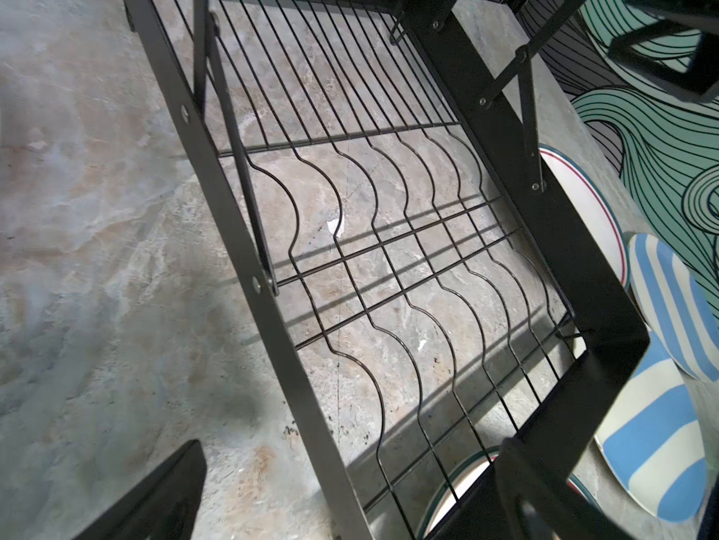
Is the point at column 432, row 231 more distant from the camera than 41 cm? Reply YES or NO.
NO
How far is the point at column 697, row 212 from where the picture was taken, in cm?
52.4 cm
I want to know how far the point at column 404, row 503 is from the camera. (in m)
0.188 m
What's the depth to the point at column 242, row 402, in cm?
17.0 cm
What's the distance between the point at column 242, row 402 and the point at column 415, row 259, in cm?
16.0 cm
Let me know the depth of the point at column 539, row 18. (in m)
0.609 m
